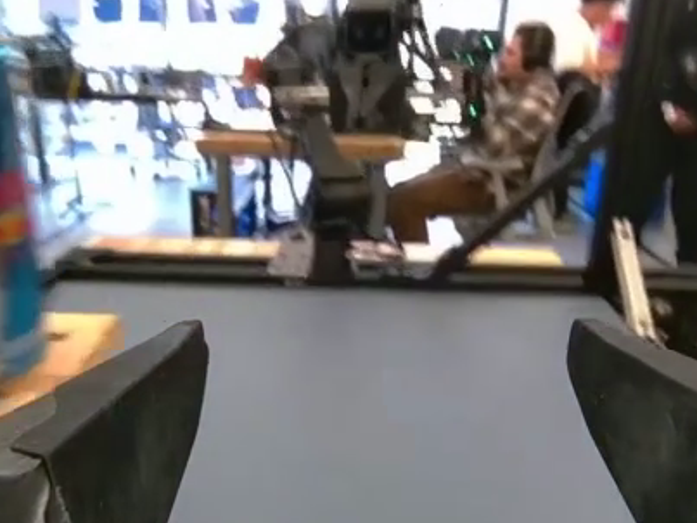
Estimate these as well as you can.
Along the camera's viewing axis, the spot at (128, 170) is 418 cm out.
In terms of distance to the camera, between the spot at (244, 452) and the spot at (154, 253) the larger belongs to the spot at (154, 253).
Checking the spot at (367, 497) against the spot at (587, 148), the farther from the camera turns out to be the spot at (587, 148).
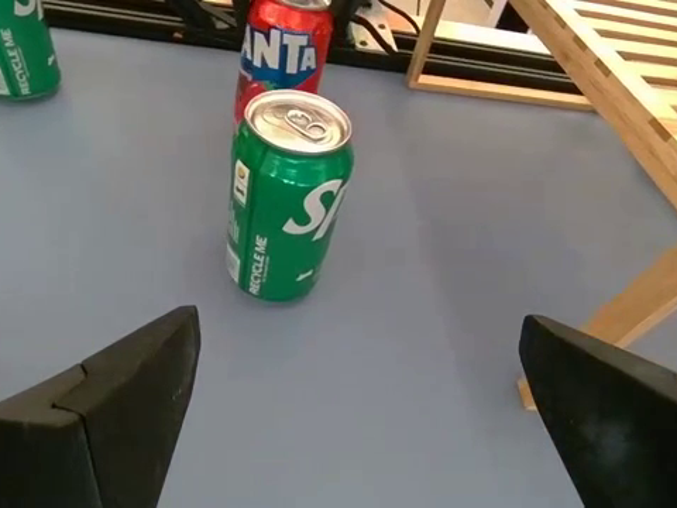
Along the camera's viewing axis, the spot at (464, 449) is 27 cm out.
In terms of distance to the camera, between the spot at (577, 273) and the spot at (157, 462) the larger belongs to the spot at (577, 273).
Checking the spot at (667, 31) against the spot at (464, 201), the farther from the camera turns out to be the spot at (464, 201).
